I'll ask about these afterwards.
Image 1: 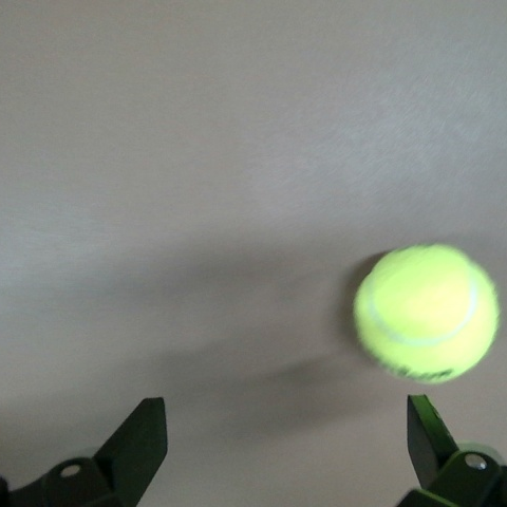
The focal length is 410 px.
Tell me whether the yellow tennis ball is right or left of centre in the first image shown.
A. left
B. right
B
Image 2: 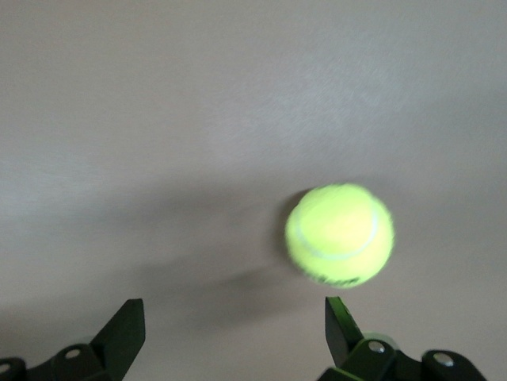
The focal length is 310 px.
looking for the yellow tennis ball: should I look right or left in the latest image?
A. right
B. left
A
